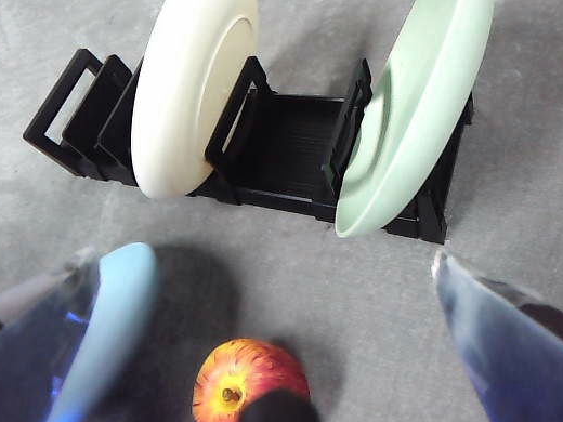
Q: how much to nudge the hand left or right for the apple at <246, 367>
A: Left: 1.5cm
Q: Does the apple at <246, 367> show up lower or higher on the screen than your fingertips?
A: Lower
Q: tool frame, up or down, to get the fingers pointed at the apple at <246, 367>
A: Down
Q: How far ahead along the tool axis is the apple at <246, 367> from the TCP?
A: About 12.0cm
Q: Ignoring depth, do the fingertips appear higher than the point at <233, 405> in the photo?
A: Yes
